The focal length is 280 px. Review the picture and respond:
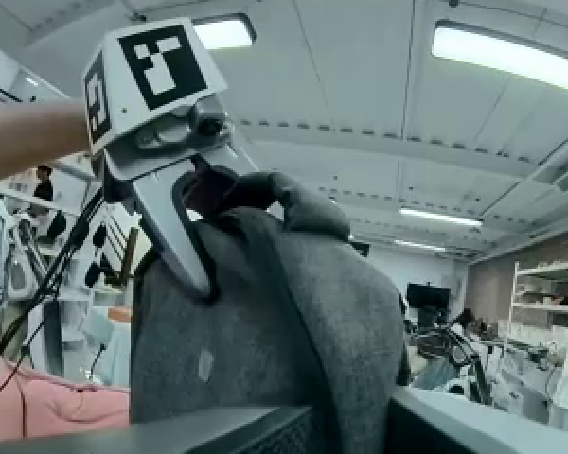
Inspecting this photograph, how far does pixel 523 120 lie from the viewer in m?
1.768

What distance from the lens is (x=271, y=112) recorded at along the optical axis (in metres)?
3.051

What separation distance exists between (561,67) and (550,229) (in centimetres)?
337.4

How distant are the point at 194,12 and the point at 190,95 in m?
2.279

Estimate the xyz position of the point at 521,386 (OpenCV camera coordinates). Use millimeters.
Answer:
(2459, 1737, 2061)

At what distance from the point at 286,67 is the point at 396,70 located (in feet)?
2.927

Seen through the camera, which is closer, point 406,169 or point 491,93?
point 491,93

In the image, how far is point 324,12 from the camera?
63.72 inches

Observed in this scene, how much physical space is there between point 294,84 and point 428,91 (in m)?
1.162

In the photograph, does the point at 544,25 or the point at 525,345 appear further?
the point at 525,345

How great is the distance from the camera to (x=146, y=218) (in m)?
0.204

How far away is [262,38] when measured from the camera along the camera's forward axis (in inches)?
79.30

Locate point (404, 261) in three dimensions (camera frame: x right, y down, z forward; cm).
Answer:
(242.8, 70.4, 541.4)

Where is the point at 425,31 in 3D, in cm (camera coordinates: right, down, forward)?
(80.2, -126.8, 146.9)

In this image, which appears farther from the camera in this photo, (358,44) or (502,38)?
(358,44)

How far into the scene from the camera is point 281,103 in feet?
9.256

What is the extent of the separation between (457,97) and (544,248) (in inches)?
121.70

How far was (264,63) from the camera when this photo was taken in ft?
7.512

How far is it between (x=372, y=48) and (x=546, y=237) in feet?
12.090

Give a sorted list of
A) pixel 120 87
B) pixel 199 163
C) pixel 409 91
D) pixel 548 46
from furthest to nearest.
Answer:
pixel 409 91 → pixel 548 46 → pixel 199 163 → pixel 120 87

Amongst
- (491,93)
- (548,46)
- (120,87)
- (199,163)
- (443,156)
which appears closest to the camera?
(120,87)

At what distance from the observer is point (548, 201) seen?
2731mm

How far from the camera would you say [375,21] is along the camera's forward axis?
1.551 m
